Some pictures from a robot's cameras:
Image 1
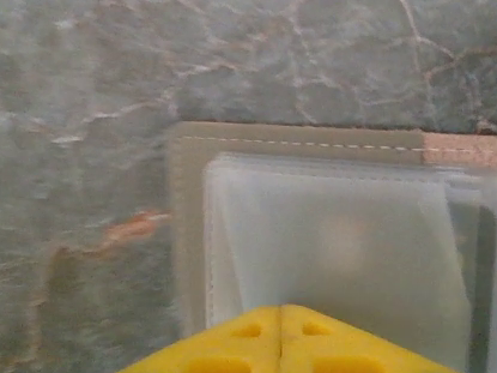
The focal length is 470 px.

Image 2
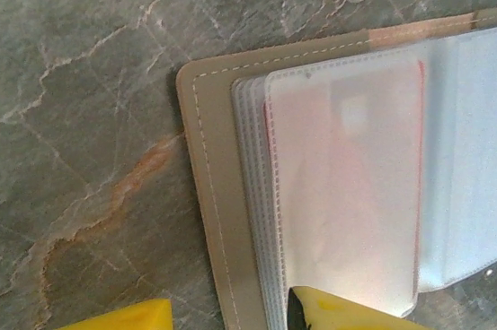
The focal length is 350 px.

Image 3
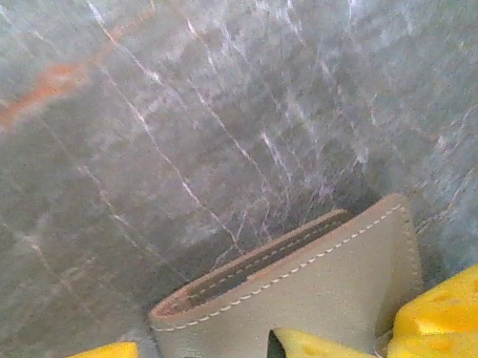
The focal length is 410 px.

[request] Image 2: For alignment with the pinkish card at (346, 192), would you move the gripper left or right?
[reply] Hmm, right.
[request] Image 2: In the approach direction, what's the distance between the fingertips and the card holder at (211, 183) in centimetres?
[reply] The card holder at (211, 183): 2.0 centimetres.
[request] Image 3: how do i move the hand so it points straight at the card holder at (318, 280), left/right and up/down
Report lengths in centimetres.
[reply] Slide 3.1 centimetres right and 0.3 centimetres up.
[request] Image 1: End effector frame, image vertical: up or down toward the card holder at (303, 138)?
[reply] Looks like up.
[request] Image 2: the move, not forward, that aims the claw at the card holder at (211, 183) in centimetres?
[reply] It needs 0.5 centimetres left and 2.6 centimetres up.
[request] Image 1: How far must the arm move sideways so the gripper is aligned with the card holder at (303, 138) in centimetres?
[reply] Just about 0.4 centimetres right.
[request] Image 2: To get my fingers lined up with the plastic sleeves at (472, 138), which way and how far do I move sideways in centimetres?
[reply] Probably 8.2 centimetres right.
